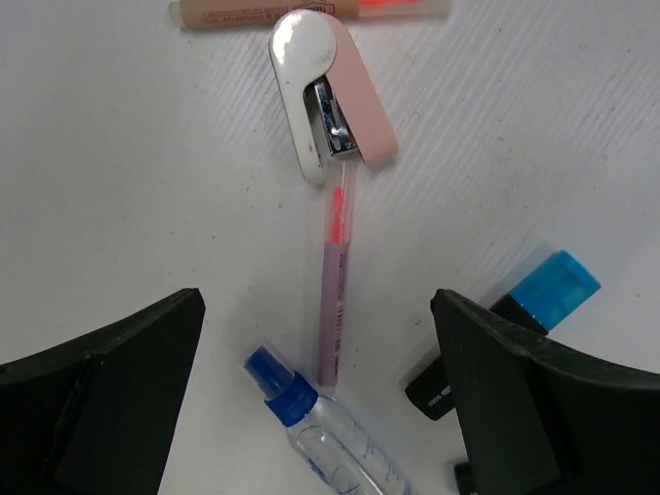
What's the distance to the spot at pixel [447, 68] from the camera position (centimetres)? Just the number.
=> 17.6
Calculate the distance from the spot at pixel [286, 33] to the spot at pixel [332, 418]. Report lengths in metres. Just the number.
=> 0.173
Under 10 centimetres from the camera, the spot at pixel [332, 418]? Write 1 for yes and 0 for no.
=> 0
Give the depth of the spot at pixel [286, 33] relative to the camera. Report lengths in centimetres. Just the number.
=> 15.1
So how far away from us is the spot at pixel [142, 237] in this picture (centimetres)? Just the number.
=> 20.0
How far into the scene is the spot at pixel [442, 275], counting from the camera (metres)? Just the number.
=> 0.198
